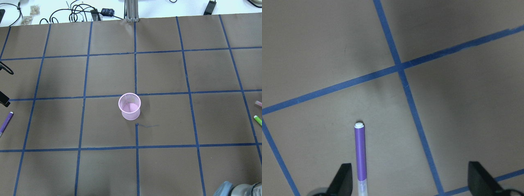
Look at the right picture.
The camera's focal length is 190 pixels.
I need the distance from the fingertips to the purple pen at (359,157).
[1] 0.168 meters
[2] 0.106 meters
[1]
